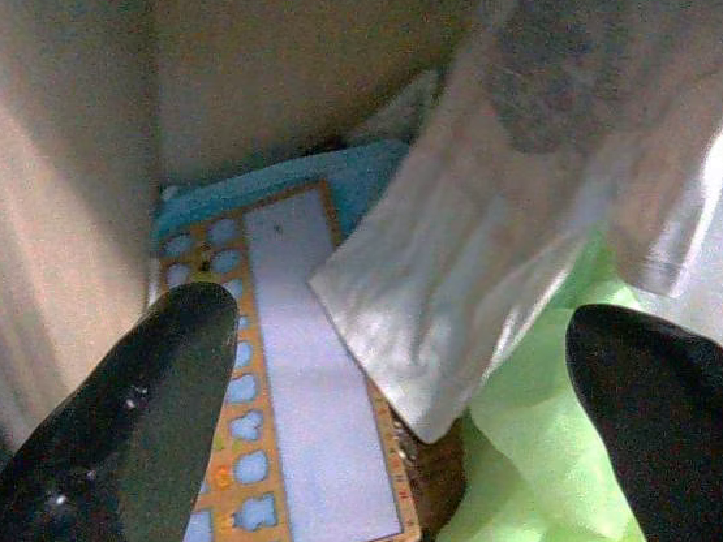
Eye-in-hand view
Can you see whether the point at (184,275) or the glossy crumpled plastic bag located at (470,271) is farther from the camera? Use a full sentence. Of the point at (184,275) and the glossy crumpled plastic bag located at (470,271), the camera is farther from the point at (184,275).
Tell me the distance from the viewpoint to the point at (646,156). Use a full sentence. The camera sees the point at (646,156) at a depth of 28.7 centimetres.
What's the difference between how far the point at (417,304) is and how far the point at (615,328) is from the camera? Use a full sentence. The point at (417,304) sits deeper in the scene than the point at (615,328), by 39.1 centimetres.
